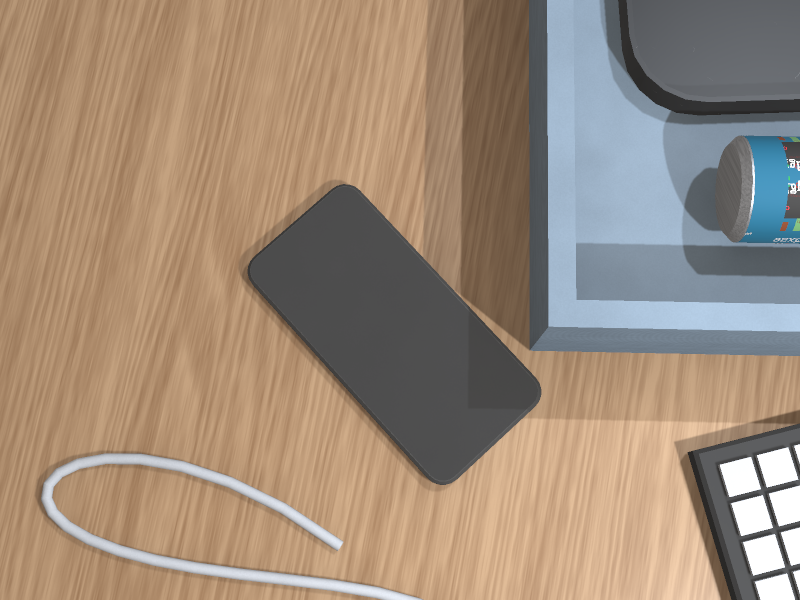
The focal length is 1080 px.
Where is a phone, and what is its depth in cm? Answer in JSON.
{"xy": [394, 333], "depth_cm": 54.9}
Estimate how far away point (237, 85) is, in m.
0.583
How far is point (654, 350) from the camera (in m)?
0.545
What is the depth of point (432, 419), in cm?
54.1
